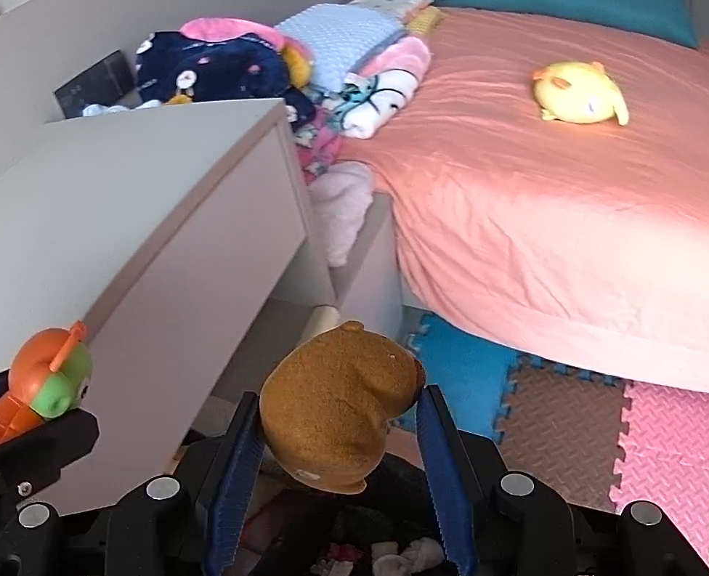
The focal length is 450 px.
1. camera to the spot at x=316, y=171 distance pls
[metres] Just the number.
0.769
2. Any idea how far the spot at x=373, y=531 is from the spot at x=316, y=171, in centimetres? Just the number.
67.8
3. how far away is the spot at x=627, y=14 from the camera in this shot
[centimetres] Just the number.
126.5
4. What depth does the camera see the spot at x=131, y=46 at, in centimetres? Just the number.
71.2
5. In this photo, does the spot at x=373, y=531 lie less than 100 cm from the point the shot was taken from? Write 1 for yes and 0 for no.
1
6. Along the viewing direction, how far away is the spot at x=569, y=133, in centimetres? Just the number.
80.4
